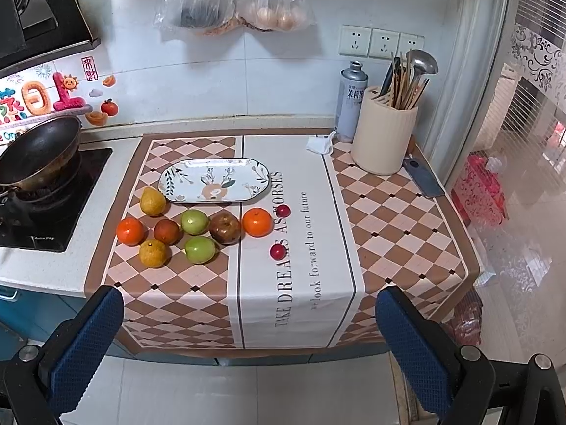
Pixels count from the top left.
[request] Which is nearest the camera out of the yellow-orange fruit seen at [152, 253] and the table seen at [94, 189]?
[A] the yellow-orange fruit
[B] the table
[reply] [A]
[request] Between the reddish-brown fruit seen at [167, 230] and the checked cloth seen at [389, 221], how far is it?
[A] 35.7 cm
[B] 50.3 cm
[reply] [B]
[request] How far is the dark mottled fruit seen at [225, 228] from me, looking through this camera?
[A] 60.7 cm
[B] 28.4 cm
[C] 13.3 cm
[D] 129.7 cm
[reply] [A]
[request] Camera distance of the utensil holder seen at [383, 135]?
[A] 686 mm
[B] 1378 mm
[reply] [A]
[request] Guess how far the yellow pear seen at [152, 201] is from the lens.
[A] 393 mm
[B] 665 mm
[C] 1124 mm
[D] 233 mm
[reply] [B]
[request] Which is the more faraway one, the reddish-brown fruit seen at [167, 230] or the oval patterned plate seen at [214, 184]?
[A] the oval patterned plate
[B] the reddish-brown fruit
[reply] [A]
